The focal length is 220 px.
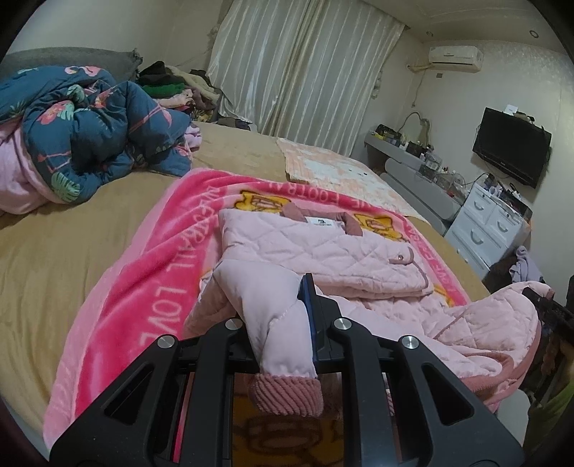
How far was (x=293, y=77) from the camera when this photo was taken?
2.214 metres

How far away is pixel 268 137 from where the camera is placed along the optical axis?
1.615m

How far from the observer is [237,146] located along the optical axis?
3.872 feet

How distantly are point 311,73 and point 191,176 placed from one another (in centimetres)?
245.2

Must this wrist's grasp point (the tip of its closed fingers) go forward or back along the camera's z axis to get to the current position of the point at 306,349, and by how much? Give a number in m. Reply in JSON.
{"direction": "back", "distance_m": 0.062}

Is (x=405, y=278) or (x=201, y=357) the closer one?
(x=201, y=357)

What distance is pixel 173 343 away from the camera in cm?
6.6

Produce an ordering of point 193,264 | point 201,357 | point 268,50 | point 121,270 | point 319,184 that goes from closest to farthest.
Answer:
point 201,357, point 121,270, point 193,264, point 319,184, point 268,50

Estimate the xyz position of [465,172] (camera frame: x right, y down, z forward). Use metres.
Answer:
(1.762, -0.555, 1.591)

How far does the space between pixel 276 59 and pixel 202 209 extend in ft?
8.181

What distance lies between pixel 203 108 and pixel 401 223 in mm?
2173

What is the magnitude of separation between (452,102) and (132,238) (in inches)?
118.23

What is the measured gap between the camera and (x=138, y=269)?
1.035 feet

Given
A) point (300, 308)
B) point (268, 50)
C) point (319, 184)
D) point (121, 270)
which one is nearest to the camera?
point (300, 308)

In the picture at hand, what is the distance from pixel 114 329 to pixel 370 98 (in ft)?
10.612

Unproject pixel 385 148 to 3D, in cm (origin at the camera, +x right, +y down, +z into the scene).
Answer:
(122.6, -99.0, 241.4)

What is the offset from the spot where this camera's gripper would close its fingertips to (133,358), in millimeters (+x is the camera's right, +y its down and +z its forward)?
(-201, 136, 70)

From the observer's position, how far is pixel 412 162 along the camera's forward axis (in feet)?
6.916

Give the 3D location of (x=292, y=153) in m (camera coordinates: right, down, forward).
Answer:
(0.035, -0.482, 1.358)

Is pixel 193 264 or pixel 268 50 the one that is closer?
pixel 193 264

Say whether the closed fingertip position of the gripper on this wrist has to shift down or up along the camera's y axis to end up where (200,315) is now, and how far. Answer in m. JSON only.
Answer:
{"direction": "down", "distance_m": 0.020}

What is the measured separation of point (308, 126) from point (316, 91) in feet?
1.638

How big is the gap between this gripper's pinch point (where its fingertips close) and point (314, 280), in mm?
230

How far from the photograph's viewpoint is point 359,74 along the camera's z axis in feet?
7.398

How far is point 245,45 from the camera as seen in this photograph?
76.35 inches

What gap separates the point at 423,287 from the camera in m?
0.409

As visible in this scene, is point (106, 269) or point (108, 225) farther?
point (108, 225)
